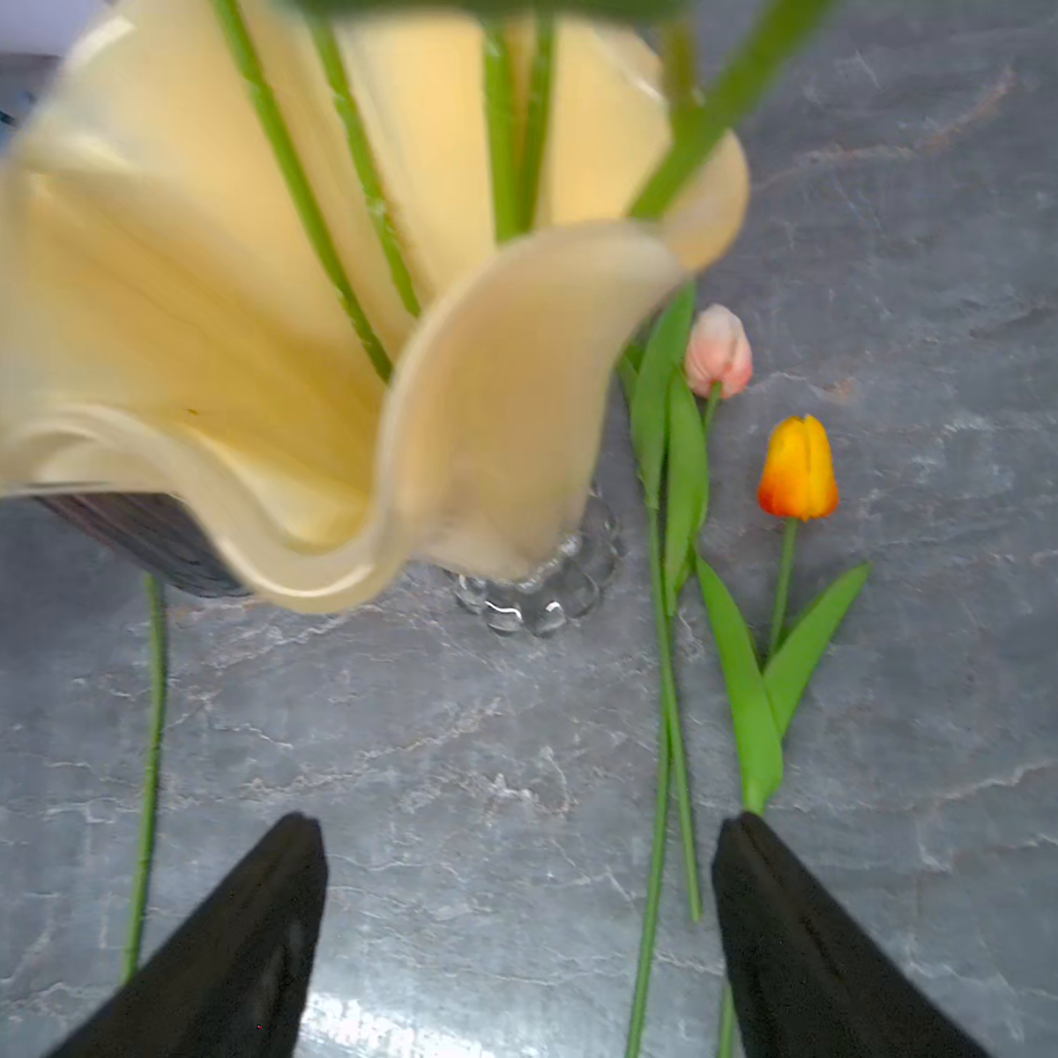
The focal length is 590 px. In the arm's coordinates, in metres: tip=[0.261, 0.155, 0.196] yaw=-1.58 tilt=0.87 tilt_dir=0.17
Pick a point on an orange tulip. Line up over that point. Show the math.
Orange tulip: at (797, 466)
Where the gripper would land: (600, 802)
Error right in the image: about 0.096 m
Error up in the image: about 0.130 m
Image right, in the arm's axes = (cos(yaw), sin(yaw)) = (cos(-1.58), sin(-1.58)) = (-0.009, -1.000)
Image up, in the arm's axes = (-sin(yaw), cos(yaw)) = (1.000, -0.009)
Move = error right * image right + error up * image up = 0.096 * (-0.009, -1.000) + 0.130 * (1.000, -0.009) = (0.129, -0.097) m
Goal = tip + move = (0.261, 0.155) + (0.129, -0.097) = (0.390, 0.058) m
Distance to move = sqrt(0.129^2 + (-0.097)^2) = 0.161 m
Lined up to begin with (within 0.02 m)? 0.161 >= 0.02, so no
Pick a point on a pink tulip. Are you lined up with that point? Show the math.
Pink tulip: at (718, 352)
Where the gripper would land: (600, 802)
Error right in the image: about 0.069 m
Error up in the image: about 0.191 m
Image right, in the arm's axes = (cos(yaw), sin(yaw)) = (cos(-1.58), sin(-1.58)) = (-0.009, -1.000)
Image up, in the arm's axes = (-sin(yaw), cos(yaw)) = (1.000, -0.009)
Move = error right * image right + error up * image up = 0.069 * (-0.009, -1.000) + 0.191 * (1.000, -0.009) = (0.190, -0.071) m
Goal = tip + move = (0.261, 0.155) + (0.190, -0.071) = (0.451, 0.084) m
Distance to move = sqrt(0.190^2 + (-0.071)^2) = 0.203 m
Lined up (within 0.02 m)? 0.203 >= 0.02, so no
